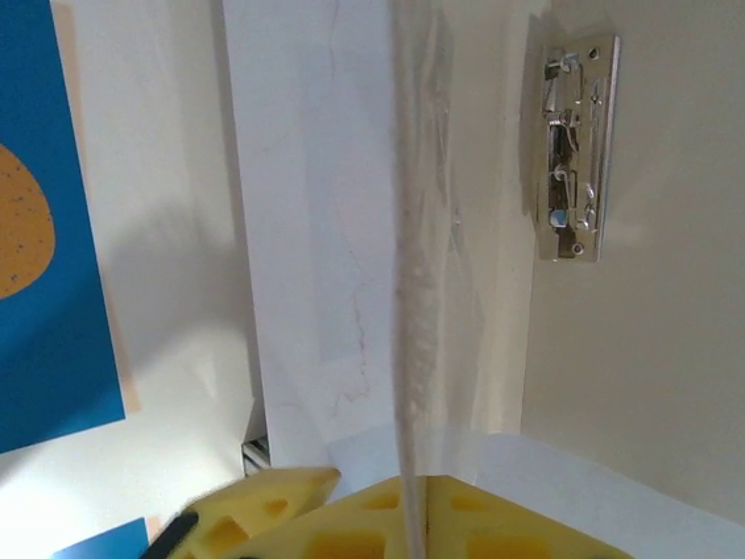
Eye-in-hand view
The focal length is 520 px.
Guess the length of the metal clip. Answer in a sentence. It comes to about 4.0 inches.
